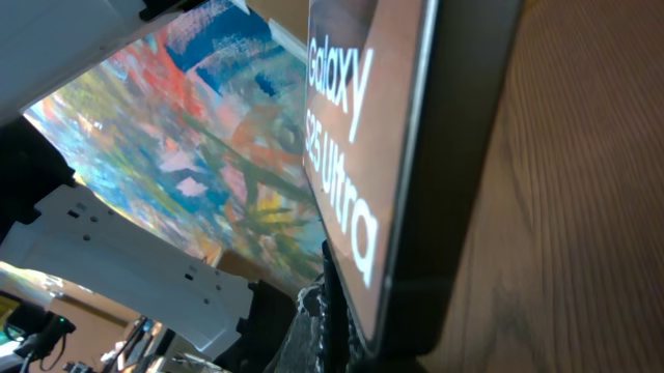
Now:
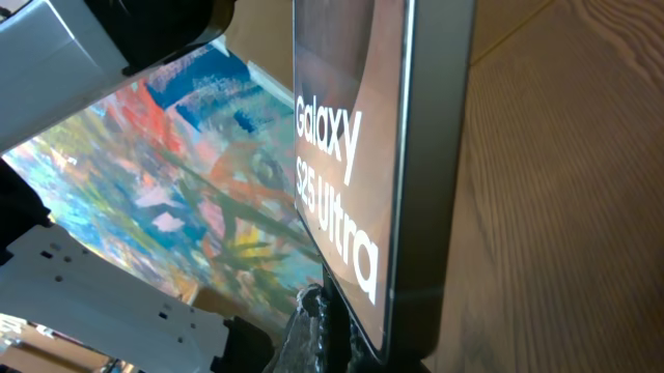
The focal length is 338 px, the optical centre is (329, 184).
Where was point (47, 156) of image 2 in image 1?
[74, 121]
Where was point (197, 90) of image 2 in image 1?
[217, 51]
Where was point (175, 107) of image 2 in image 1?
[196, 69]
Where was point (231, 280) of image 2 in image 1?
[254, 244]
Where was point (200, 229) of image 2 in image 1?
[223, 194]
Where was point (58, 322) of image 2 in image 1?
[89, 281]
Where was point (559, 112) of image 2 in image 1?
[618, 68]
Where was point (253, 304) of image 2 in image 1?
[275, 267]
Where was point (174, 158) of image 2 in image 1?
[196, 122]
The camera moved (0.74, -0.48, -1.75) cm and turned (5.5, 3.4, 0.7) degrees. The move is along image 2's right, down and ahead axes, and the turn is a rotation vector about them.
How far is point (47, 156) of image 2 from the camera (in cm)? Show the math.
Same point in image 1: (74, 121)
Lens distortion: small
Corrected for the turn = (74, 121) rotated by (-5.5, -3.4, -0.7) degrees = (44, 155)
Disparity in x = 44 - 47 = -3 px, too small to triangulate
Depth ~ 115.4 cm
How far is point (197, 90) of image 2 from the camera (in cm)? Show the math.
Same point in image 1: (217, 51)
Lens distortion: small
Corrected for the turn = (217, 51) rotated by (-5.5, -3.4, -0.7) degrees = (197, 86)
Disparity in y = 86 - 90 = -4 px, too small to triangulate
Depth ~ 82.5 cm
